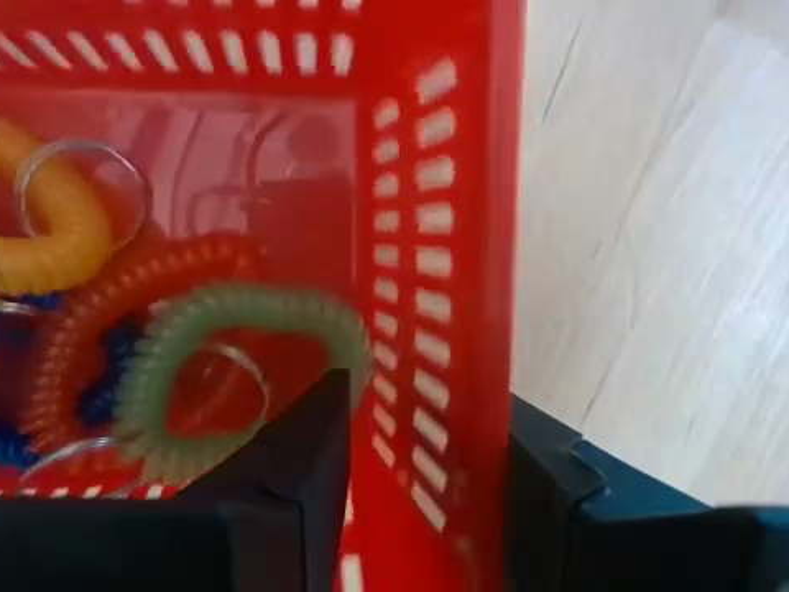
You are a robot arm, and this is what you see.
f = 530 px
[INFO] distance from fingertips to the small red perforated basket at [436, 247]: 3.5 centimeters
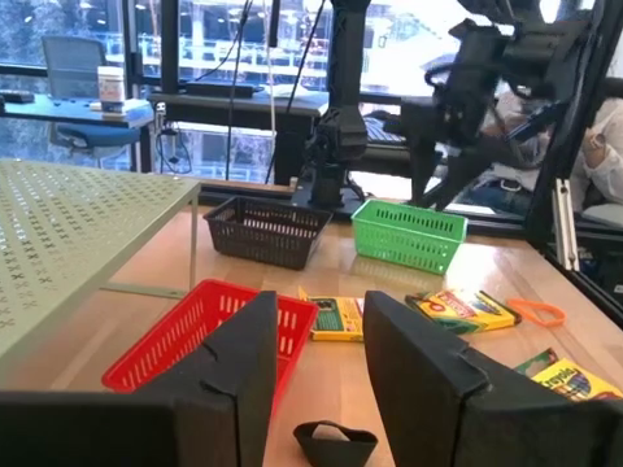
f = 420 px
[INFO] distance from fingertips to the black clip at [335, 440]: 21.3 centimeters
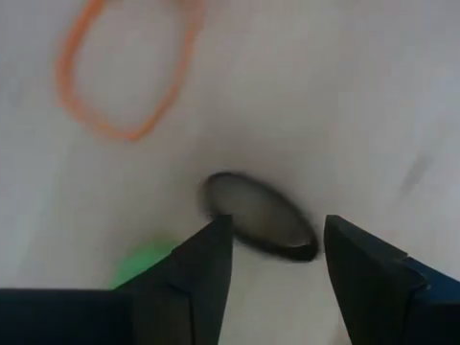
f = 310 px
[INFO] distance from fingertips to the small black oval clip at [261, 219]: 2.9 centimeters
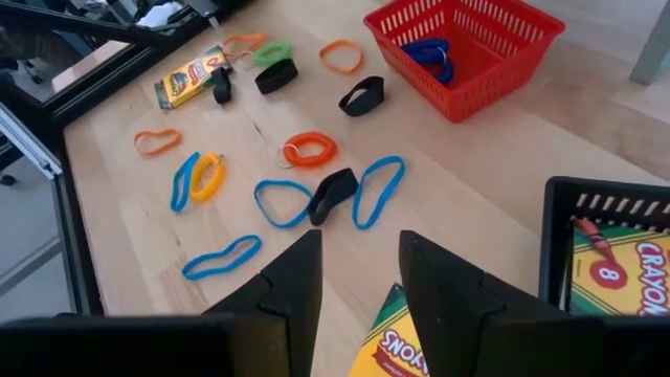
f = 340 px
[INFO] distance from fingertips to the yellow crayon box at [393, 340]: 15.1 centimeters
